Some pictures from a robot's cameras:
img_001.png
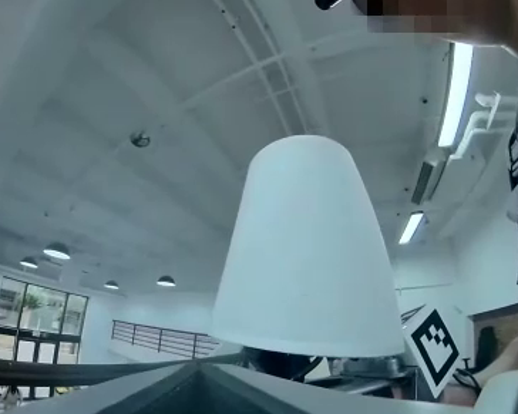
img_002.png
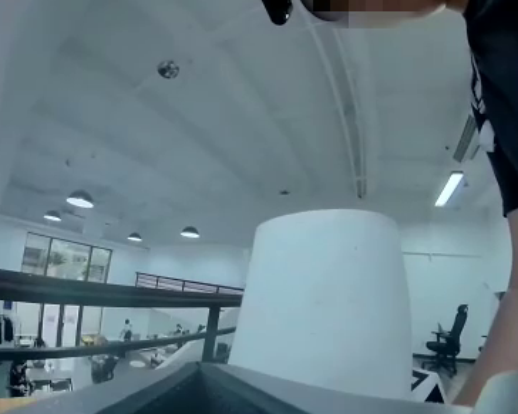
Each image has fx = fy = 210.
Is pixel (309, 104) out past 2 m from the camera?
yes

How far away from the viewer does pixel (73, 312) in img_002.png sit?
~4.98 m

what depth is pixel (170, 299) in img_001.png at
~5.68 m

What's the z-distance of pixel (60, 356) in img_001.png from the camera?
~3.95 m

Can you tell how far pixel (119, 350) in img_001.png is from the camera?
~4.97 m

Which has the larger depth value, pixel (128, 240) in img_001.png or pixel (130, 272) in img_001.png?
pixel (130, 272) in img_001.png

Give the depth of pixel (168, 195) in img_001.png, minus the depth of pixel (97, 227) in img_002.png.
-1.47 m

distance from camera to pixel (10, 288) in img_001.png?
~3.37 m

